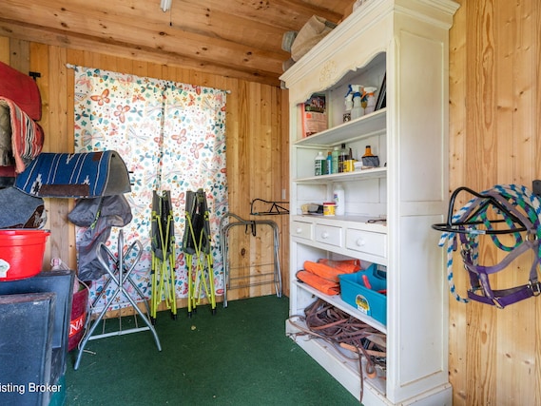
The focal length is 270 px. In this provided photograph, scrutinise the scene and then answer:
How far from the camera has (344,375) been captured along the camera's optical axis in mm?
1689

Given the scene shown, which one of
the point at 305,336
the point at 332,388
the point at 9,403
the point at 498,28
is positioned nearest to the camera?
the point at 9,403

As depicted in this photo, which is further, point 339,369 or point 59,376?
point 339,369

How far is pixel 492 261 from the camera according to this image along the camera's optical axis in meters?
1.35

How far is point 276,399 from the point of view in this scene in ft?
5.13

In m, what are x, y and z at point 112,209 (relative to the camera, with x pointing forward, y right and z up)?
(2.23, -1.33, -0.06)

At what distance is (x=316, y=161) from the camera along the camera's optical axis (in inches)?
85.6

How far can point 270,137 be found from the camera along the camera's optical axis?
3204 mm

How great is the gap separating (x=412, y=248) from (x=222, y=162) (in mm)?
2043

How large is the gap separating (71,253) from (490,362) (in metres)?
3.04

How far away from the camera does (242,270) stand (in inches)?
122

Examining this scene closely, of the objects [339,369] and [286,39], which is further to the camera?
[286,39]

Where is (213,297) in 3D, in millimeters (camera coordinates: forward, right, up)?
(2612, -556, -909)

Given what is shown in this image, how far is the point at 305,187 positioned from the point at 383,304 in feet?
3.62

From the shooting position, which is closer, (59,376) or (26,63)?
(59,376)

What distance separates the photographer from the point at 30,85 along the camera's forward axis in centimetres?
210

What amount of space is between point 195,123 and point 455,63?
2.19 m

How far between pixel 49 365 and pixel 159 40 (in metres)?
2.44

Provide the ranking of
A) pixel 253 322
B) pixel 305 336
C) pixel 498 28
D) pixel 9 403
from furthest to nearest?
pixel 253 322 > pixel 305 336 > pixel 498 28 > pixel 9 403

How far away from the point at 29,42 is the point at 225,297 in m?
2.89

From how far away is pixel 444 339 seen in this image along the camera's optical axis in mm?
1549

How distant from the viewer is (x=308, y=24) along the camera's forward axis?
6.43 ft

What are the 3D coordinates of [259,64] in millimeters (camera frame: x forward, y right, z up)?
(2774, -122, 1413)
